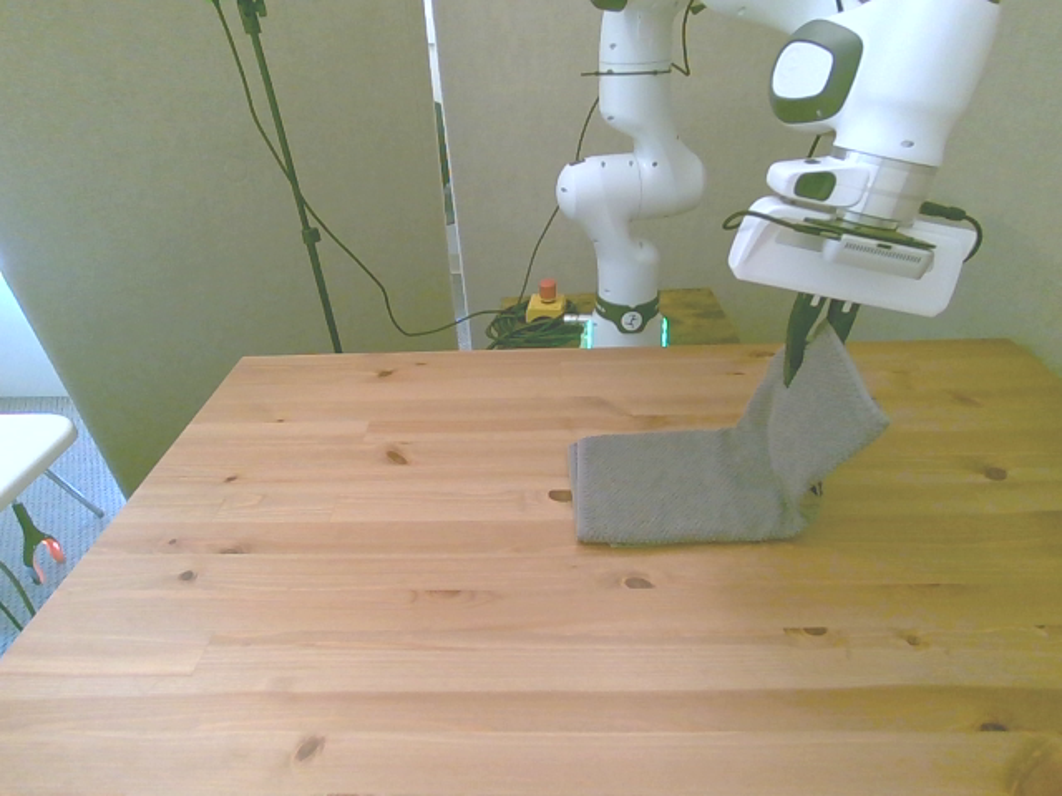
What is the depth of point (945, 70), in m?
0.484
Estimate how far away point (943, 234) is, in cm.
55.9
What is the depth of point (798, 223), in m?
0.572
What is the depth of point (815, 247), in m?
0.577
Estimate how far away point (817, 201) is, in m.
0.546
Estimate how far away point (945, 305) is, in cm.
58.6
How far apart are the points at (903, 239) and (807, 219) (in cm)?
8.6
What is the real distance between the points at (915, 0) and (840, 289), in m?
0.225
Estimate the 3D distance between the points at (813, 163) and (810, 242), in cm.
6.7
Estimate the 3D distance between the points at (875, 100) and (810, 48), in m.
0.080
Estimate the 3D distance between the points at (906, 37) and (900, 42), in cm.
0.5
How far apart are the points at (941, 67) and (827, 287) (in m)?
0.185
